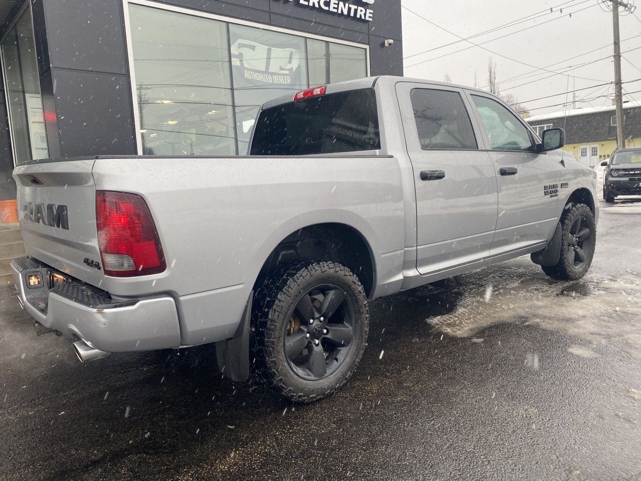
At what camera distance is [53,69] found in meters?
7.21

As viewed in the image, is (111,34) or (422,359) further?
(111,34)

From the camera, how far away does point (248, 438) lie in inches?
95.7

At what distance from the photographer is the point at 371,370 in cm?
321

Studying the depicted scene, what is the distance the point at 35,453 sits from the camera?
7.68 ft

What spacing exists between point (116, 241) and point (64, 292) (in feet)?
1.71

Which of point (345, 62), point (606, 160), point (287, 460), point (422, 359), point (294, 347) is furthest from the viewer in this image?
point (606, 160)

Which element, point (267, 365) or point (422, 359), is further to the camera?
point (422, 359)

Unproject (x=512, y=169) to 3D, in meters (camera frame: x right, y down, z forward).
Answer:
(1.60, -0.59, 4.06)

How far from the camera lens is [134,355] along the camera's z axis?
3654 millimetres

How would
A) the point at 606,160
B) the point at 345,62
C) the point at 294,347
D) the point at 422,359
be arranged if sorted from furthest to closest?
the point at 606,160
the point at 345,62
the point at 422,359
the point at 294,347

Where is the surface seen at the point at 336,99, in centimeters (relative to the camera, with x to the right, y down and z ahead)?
(12, -104, 361)

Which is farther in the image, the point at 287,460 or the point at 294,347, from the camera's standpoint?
the point at 294,347

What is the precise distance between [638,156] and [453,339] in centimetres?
1442

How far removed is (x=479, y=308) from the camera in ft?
14.6

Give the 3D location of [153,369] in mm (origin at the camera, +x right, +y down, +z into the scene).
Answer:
(-1150, 886, 3359)

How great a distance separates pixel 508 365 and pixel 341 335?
1.16 m

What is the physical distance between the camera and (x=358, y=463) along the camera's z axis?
85.4 inches

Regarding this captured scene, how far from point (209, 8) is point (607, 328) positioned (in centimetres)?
839

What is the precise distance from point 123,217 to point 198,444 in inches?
45.7

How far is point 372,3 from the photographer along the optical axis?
11711mm

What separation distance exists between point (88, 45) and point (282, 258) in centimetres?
657

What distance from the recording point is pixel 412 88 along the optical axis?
138 inches
